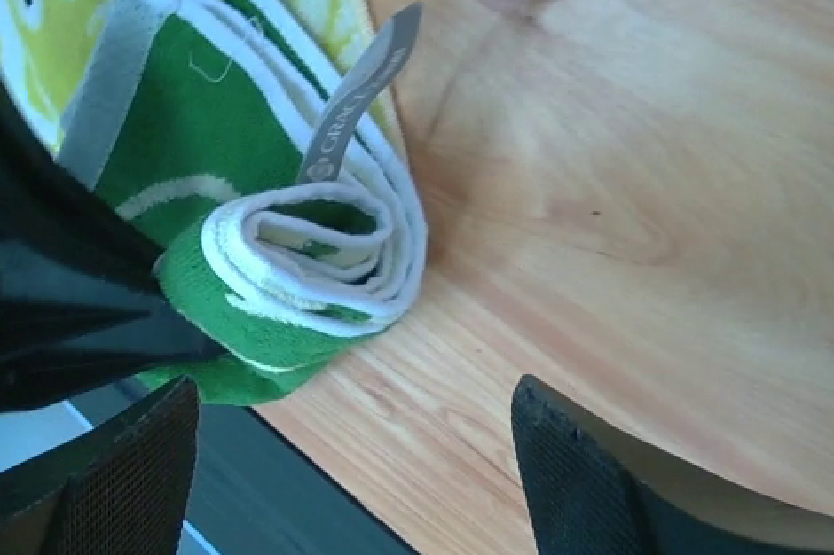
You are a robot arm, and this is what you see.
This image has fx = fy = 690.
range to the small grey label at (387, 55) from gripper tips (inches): 3.1
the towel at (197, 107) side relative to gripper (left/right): left
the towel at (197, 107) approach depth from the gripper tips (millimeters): 110
